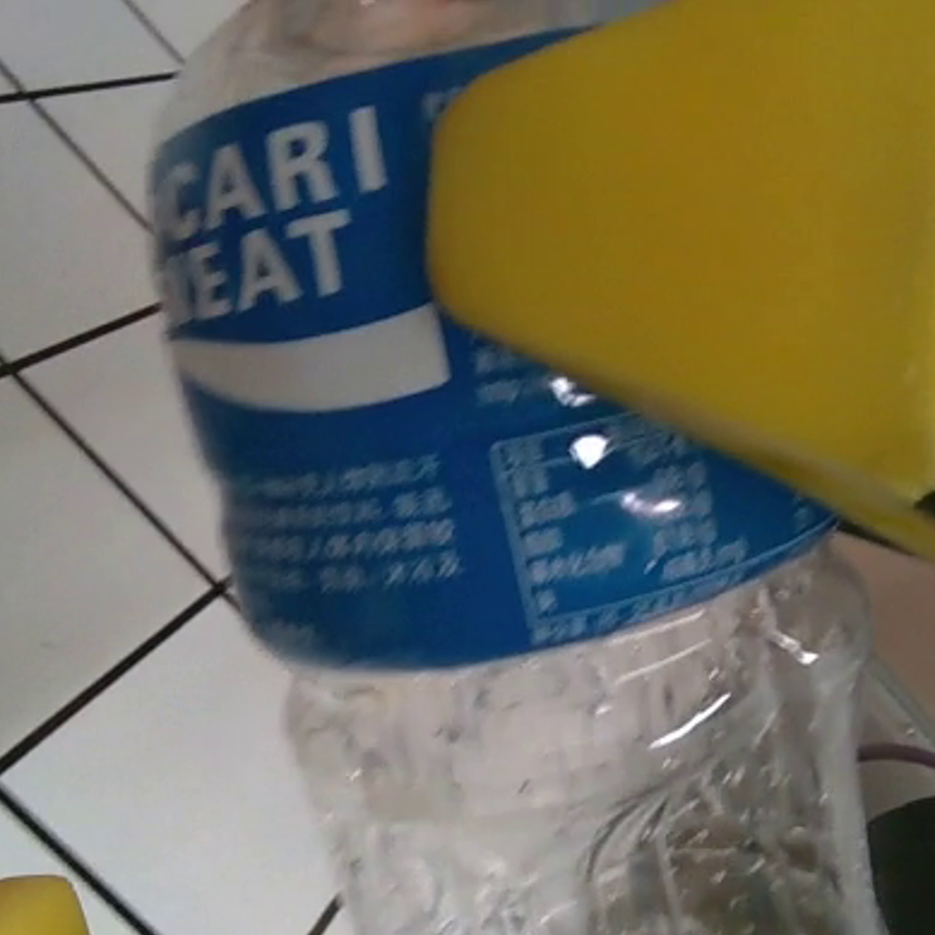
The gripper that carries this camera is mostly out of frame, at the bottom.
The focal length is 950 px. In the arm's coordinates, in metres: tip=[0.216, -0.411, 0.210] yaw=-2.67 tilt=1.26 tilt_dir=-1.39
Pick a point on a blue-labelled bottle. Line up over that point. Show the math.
Blue-labelled bottle: pixel (568, 635)
Going straight down, the gripper lands at: (538, 926)
Error right in the image ≈ -0.020 m (as if seen from straight overhead; perspective puts the point's pixel right of the landing spot)
Error up in the image ≈ 0.010 m
Image right, in the arm's axes = (cos(yaw), sin(yaw)) = (cos(-2.67), sin(-2.67)) = (-0.891, -0.454)
Image up, in the arm's axes = (-sin(yaw), cos(yaw)) = (0.454, -0.891)
Move = error right × image right + error up × image up = -0.020 × (-0.891, -0.454) + 0.010 × (0.454, -0.891) = (0.022, 0.000) m
Target = tip + move = (0.216, -0.411) + (0.022, 0.000) = (0.238, -0.411) m
Distance to move = √(0.022² + 0.000²) = 0.022 m
Lined up before moving (within 0.02 m)? 0.022 ≥ 0.02, so no
